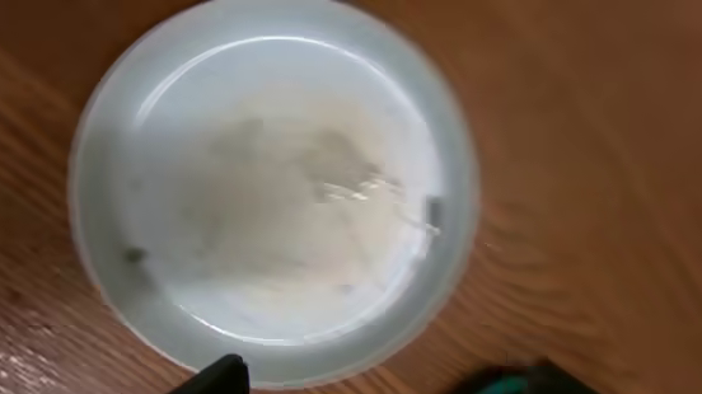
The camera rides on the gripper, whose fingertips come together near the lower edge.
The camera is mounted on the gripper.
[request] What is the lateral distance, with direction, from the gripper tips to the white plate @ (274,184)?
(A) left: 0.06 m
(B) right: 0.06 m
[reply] A
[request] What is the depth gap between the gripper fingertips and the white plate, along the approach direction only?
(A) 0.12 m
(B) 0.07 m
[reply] A
